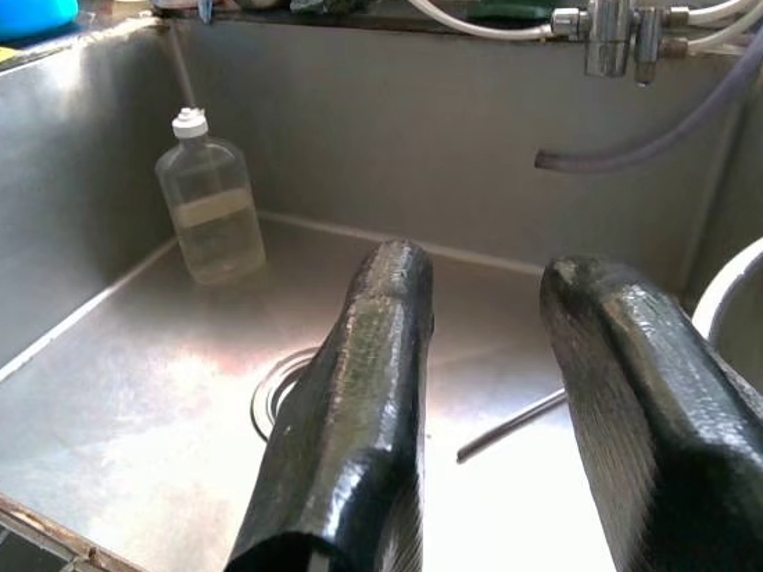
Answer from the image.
(1) After exchanging the two side halves of this picture, would the right half contain the bottle located at x=204, y=175?
Solution: Yes
(2) Which way should the bottle located at x=204, y=175 slide to reach the farther side edge of the photo, left or right?
Solution: Right
